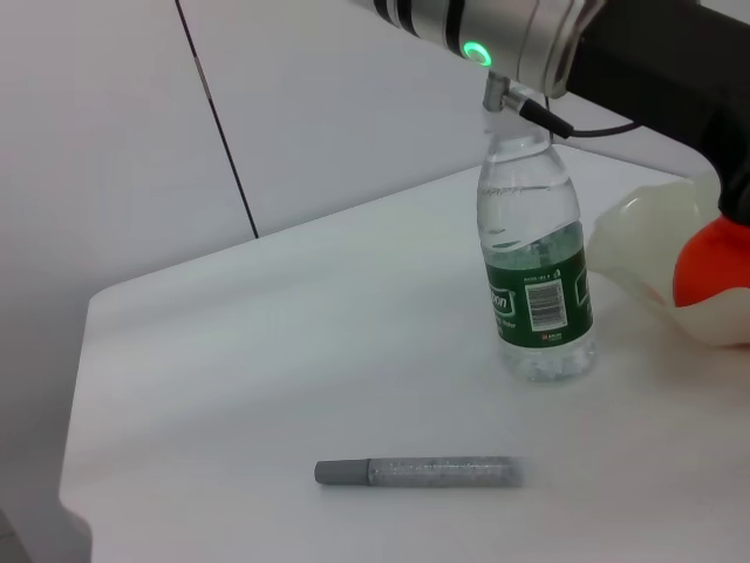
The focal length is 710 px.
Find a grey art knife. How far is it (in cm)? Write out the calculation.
Pixel: (421, 470)
Edge pixels: (314, 474), (520, 471)
Span in the image = sqrt((520 - 314)^2 + (474 - 471)^2) = 206 px
Physical span ≈ 11.4 cm
Depth = focal length * physical span / span in the image = 710 * 11.4 / 206 = 39.3 cm
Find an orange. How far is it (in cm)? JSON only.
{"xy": [714, 283], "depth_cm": 42.6}
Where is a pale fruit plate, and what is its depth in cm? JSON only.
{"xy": [638, 242], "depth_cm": 52.0}
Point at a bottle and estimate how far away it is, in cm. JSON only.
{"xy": [533, 283], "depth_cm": 40.9}
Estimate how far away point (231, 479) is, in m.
0.43
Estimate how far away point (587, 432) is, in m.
0.40
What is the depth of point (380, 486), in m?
0.39
